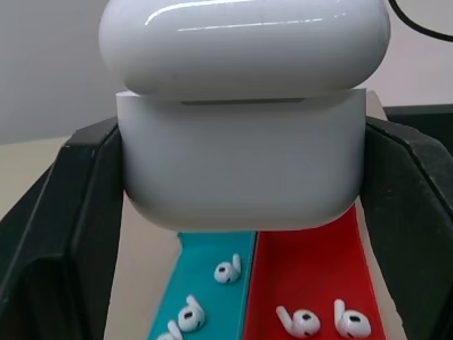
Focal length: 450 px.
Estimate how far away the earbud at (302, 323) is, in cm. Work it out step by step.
Actual size ≈ 2.3 cm
Edge pixels: (280, 321), (320, 326)
Size in the image = √((320 - 280)² + (326 - 321)²) = 40 px
Distance = focal length × actual size / size in the image = 450 × 2.3 / 40 = 25.9 cm
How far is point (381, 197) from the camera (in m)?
0.083
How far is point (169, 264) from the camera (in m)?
0.370
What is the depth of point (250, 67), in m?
0.074
